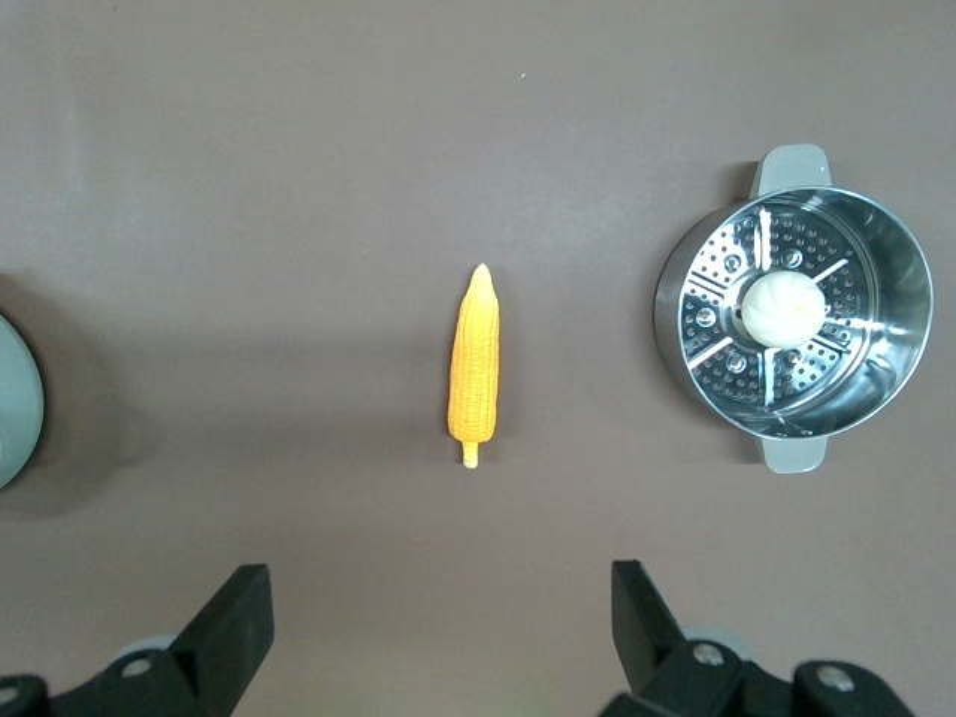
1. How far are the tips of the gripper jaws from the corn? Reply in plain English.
From the end effector fingertips to the corn it is 41.9 cm.
